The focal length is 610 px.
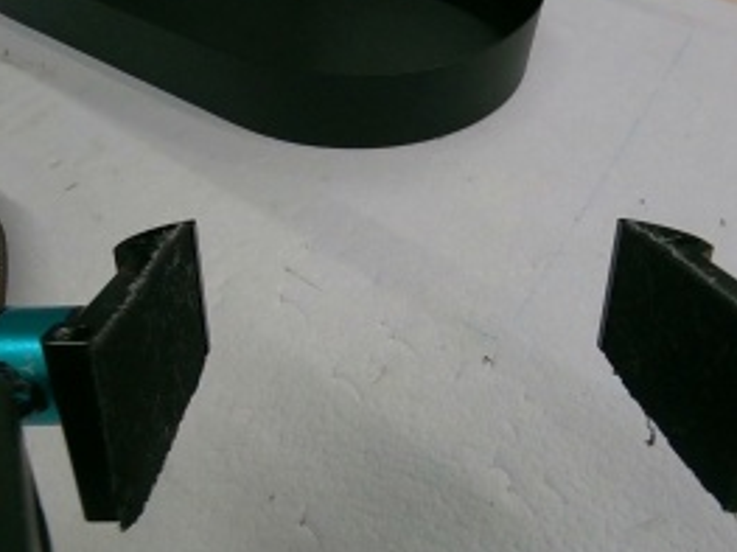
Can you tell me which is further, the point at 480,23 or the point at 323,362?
the point at 480,23

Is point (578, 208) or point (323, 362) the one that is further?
point (578, 208)

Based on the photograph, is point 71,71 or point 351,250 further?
point 71,71

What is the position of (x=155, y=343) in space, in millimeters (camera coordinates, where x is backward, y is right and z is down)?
(-89, -31, 10)

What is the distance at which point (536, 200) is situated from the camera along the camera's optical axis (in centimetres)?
20.2

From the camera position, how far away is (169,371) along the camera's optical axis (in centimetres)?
9.3

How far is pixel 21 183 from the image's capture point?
0.203 metres

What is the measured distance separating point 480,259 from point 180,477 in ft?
0.339

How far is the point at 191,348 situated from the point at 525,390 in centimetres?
8.7

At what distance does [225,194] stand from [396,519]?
0.119m

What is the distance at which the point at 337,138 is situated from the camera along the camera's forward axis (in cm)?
21.6

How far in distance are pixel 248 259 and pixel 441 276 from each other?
0.058m

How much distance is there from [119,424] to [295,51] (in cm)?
21.8

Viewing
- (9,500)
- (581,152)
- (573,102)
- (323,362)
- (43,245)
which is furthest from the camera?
(573,102)

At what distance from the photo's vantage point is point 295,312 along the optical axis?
0.554 feet

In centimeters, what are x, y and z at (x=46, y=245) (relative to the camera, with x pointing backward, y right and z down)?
(-18.4, -9.9, -0.9)

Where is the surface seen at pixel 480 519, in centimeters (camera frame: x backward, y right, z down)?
(-13.1, 2.4, 5.3)

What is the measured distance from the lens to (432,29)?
0.905ft

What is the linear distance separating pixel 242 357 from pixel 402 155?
0.097 meters

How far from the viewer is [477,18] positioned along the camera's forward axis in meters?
0.282

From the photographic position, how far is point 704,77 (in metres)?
0.258

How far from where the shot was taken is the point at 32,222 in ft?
0.625

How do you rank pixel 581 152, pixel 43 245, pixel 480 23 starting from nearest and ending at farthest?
pixel 43 245 → pixel 581 152 → pixel 480 23
